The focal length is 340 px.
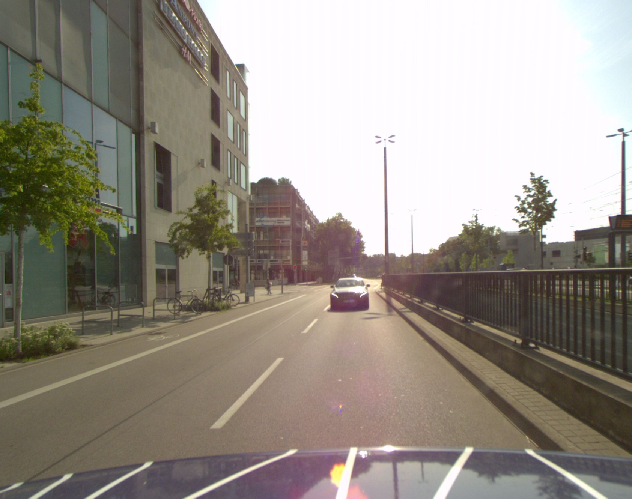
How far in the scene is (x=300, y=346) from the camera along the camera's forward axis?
8.21m

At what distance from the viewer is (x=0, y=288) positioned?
39.2ft

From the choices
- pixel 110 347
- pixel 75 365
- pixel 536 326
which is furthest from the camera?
pixel 110 347

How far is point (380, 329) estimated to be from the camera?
9.76 meters

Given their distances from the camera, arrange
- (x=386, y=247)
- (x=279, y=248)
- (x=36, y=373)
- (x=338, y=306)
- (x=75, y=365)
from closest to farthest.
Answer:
1. (x=36, y=373)
2. (x=75, y=365)
3. (x=338, y=306)
4. (x=386, y=247)
5. (x=279, y=248)

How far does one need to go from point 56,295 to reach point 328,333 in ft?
35.6

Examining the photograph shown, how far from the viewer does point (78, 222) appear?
31.5ft

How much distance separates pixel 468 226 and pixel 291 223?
50.0 m

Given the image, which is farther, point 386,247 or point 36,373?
point 386,247

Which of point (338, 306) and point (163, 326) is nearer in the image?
point (163, 326)

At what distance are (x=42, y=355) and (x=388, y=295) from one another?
61.1ft

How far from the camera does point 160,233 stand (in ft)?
66.9

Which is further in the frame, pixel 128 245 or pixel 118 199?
pixel 128 245

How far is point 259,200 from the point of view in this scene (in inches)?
2984

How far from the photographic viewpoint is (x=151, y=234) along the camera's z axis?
19522 millimetres

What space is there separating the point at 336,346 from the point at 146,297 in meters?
14.3

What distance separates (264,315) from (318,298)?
1003cm

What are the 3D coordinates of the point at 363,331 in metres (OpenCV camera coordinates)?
(1.44, 2.40, 9.69)

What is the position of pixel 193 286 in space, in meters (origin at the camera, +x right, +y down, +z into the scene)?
(-7.98, 2.53, 23.89)

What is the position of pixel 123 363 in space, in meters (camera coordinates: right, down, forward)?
(-3.99, 2.44, 7.58)

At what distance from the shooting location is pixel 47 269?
13.7 m

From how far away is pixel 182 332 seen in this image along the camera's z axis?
11.8m

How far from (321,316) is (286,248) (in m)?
60.5
